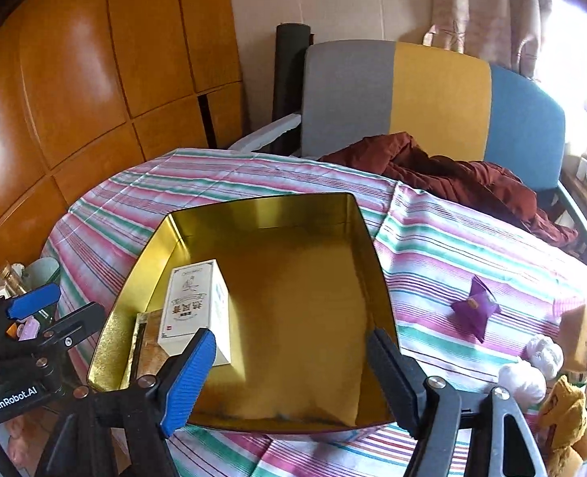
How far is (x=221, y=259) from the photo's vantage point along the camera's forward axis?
1.070ft

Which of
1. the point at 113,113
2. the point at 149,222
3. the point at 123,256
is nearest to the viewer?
the point at 123,256

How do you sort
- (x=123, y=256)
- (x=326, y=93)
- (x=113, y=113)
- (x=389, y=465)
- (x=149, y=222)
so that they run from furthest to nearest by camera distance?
(x=326, y=93)
(x=113, y=113)
(x=149, y=222)
(x=123, y=256)
(x=389, y=465)

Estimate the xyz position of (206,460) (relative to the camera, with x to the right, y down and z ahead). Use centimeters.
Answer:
(-7.3, 18.3, 13.6)

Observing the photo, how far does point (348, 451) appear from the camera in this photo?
141mm

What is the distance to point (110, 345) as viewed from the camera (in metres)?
0.188

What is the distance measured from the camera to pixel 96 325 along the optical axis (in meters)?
0.113

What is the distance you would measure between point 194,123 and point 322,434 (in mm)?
1268

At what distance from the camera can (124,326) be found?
21.9 cm

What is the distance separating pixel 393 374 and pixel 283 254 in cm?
25.3

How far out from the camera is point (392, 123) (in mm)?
813

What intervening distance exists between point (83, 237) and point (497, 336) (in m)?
0.788

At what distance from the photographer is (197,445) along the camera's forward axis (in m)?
0.146

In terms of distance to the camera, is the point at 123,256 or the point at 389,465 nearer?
the point at 389,465

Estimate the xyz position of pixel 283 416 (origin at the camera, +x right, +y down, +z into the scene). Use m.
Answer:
(-0.008, 0.149, 0.171)

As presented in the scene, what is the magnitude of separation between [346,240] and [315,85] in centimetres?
85.7

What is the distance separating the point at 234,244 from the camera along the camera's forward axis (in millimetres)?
347

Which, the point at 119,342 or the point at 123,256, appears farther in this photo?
the point at 123,256

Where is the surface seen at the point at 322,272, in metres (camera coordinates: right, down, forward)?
(0.034, 0.040, 0.291)

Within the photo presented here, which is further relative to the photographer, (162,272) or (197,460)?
(162,272)

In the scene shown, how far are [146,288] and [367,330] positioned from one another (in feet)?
0.884

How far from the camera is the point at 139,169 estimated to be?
69.8cm

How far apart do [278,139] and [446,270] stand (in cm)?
95.5
